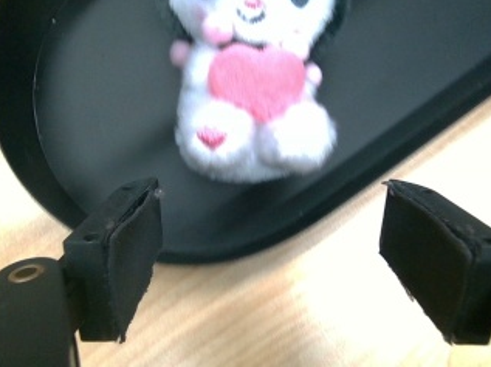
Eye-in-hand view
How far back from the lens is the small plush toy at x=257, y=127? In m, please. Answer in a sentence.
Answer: The z-distance from the camera to the small plush toy at x=257, y=127 is 0.111 m.
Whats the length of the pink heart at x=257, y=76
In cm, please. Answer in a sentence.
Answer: The longest measurement of the pink heart at x=257, y=76 is around 3.1 cm.
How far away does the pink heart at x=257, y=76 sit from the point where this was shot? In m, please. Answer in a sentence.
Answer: The z-distance from the camera to the pink heart at x=257, y=76 is 0.110 m.
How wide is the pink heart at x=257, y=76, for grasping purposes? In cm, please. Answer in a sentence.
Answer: The pink heart at x=257, y=76 is approximately 2.2 cm in width.
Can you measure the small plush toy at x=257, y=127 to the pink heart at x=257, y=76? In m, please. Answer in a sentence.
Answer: The direct distance between the small plush toy at x=257, y=127 and the pink heart at x=257, y=76 works out to 0.017 m.
